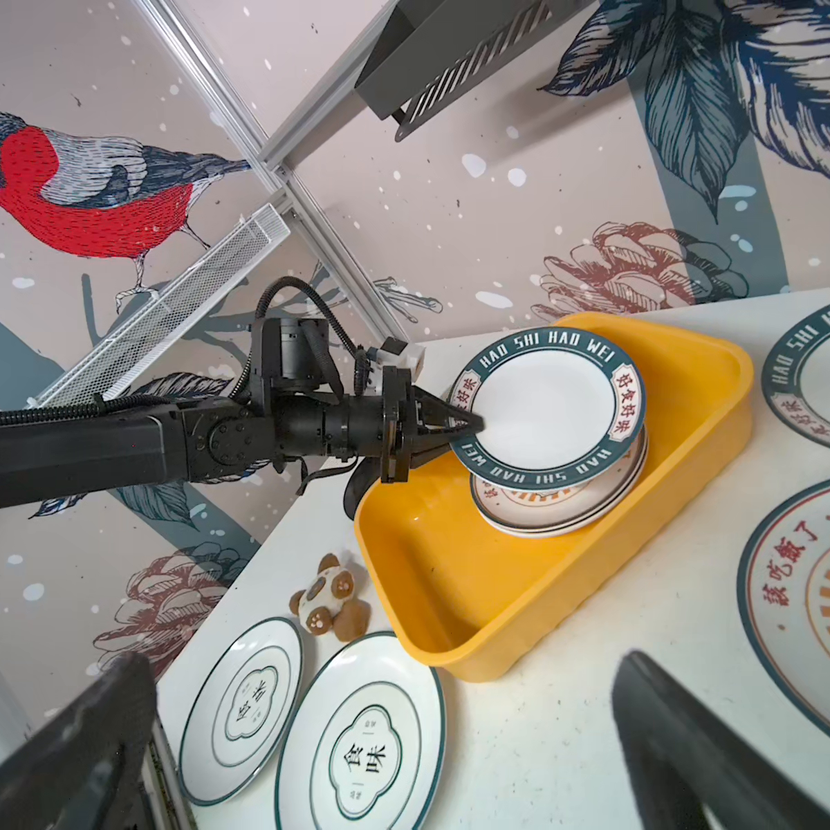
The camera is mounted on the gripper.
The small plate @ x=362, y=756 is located 15.3 inches from the end effector's fingertips.
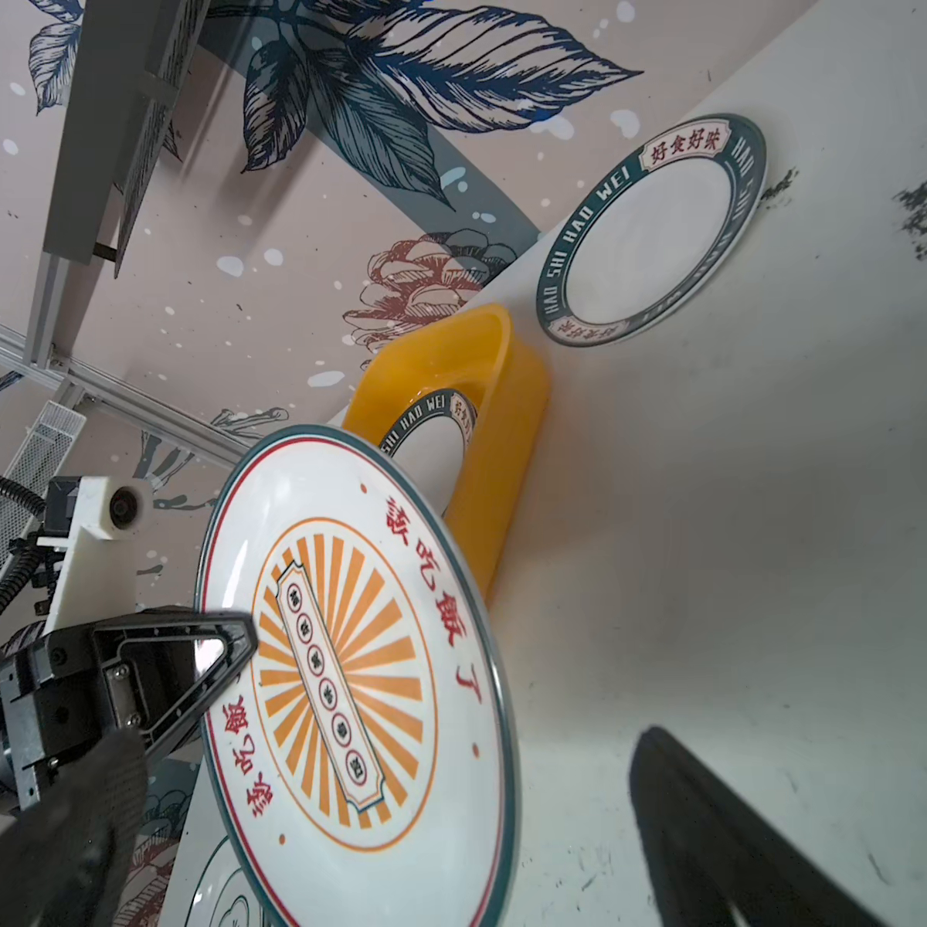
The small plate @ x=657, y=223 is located 16.8 inches from the end effector's fingertips.
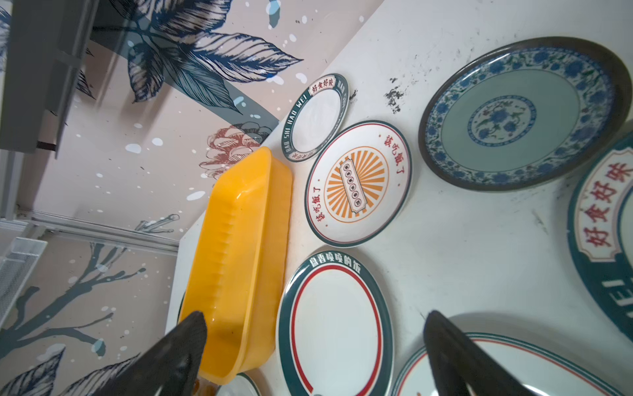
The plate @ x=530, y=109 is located 10.5 inches from the end effector's fingertips.
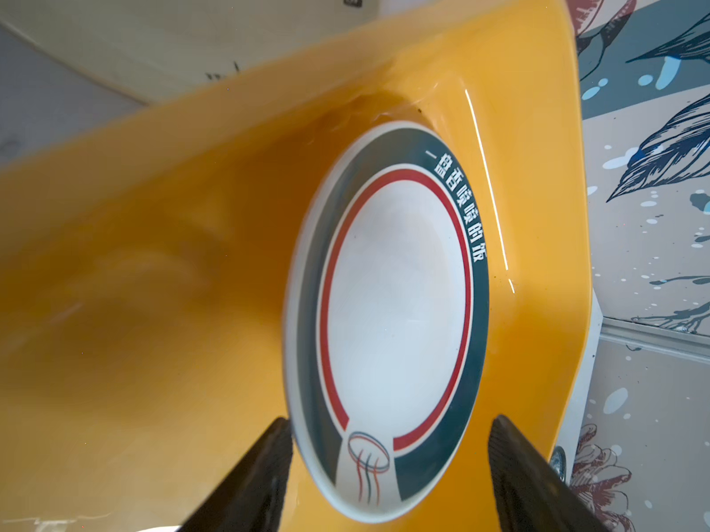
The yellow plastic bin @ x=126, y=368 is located 3.4 inches from the end effector's fingertips.
